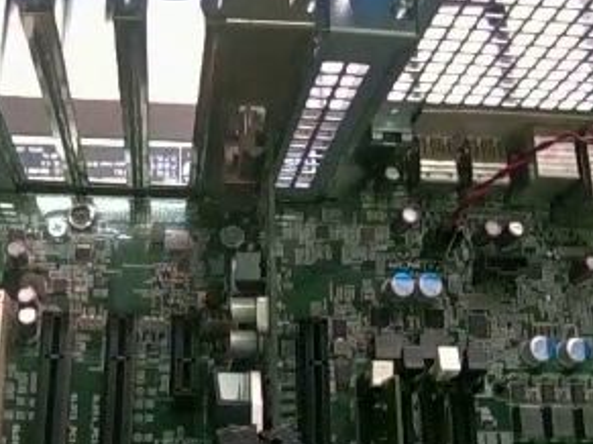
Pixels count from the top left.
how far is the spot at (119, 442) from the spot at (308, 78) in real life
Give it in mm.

Looks like 128 millimetres.

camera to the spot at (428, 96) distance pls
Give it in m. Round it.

Its depth is about 0.25 metres.

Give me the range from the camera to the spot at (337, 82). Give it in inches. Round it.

Somewhere near 8 inches.

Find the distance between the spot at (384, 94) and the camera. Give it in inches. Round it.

8 inches.

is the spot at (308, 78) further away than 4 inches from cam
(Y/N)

Y

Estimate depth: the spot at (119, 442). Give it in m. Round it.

Somewhere near 0.24 metres.

